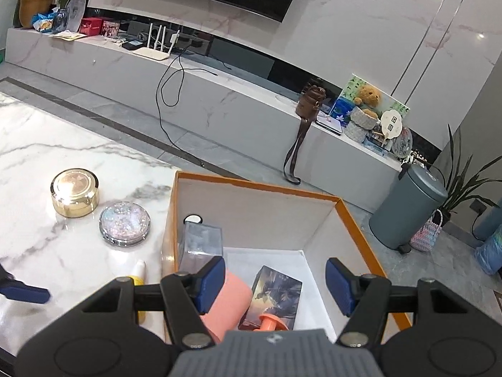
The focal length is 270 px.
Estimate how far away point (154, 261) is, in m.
0.292
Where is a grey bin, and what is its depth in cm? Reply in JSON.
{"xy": [418, 194], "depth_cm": 109.9}
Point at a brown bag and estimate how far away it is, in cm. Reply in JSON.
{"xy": [309, 102], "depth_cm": 119.7}
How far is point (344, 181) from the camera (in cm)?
136.0
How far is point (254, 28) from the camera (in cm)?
121.1
